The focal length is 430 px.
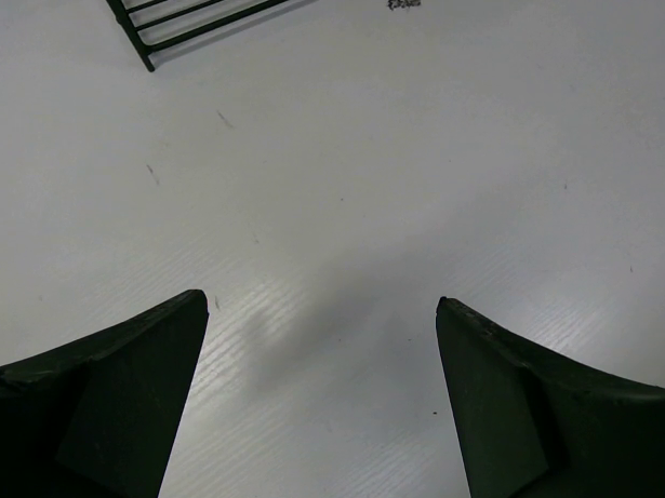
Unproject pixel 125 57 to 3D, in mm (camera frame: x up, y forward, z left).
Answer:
(141, 313, 152)

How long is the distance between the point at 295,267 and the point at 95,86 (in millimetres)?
195

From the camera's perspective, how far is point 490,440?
9.5cm

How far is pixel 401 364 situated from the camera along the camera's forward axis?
0.29 meters

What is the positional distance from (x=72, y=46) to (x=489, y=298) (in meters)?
0.35

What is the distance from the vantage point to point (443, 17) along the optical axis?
342 mm

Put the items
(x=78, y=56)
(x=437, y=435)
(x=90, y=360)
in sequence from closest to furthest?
(x=90, y=360)
(x=437, y=435)
(x=78, y=56)

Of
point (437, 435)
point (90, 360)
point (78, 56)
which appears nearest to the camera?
point (90, 360)

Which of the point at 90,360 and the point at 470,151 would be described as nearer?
the point at 90,360

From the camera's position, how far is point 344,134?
1.038 ft

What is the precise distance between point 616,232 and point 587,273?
0.04 meters

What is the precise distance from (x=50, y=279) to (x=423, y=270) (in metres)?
0.25

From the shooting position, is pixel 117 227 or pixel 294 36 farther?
pixel 294 36

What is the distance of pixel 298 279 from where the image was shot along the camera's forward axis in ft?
0.96

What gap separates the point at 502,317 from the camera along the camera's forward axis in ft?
0.99

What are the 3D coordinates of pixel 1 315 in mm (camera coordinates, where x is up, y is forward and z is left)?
(-43, 274, 215)

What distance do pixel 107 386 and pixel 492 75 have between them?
34.6cm

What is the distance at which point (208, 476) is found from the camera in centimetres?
26.6

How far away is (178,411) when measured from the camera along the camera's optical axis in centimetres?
12.8

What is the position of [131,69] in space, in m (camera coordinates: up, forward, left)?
(0.131, 0.312, 0.147)

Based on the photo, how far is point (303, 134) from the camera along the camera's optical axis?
314mm

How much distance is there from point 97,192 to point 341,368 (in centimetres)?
20.7
